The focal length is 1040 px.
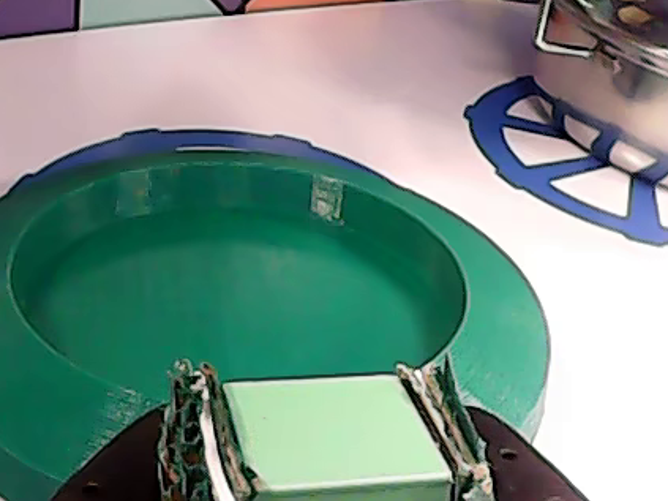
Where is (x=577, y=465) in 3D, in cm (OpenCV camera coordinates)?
(4.4, 3.9, 18.6)

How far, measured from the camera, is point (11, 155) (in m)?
0.263

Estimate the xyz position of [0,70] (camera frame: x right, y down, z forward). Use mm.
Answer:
(-98, -53, 302)

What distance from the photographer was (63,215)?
0.212m

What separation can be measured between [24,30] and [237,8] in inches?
3.08

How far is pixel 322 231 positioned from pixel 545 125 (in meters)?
0.112

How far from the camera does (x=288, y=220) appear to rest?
23.7cm

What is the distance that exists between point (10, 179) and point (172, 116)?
0.055m

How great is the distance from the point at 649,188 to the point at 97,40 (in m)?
0.178

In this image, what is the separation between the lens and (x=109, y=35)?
1.097 feet

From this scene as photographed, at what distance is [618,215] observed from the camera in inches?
10.76

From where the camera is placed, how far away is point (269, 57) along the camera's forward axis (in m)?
0.337

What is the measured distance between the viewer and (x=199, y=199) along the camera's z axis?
23.6cm

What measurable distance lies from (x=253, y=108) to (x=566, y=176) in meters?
0.092

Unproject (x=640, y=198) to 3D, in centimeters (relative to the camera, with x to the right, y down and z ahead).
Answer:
(8.4, -1.4, 28.2)

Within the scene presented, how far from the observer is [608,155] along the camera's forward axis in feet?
0.963

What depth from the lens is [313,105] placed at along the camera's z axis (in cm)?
31.1

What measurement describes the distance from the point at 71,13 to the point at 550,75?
152 millimetres
